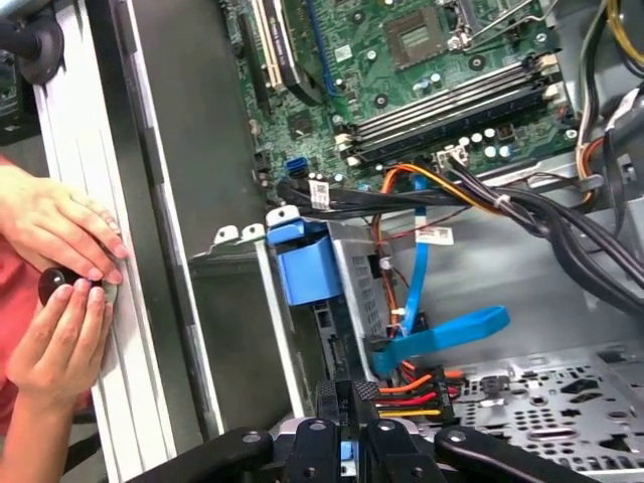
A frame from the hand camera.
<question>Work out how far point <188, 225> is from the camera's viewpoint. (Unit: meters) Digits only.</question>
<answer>0.221</answer>
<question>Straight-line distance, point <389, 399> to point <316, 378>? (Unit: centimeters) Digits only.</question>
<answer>4.1</answer>
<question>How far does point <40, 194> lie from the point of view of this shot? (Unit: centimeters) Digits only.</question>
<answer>44.6</answer>
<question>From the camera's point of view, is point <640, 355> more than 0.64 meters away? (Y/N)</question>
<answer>N</answer>
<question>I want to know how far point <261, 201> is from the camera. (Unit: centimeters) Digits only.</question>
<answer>35.1</answer>
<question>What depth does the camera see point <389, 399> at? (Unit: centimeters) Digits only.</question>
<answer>17.1</answer>
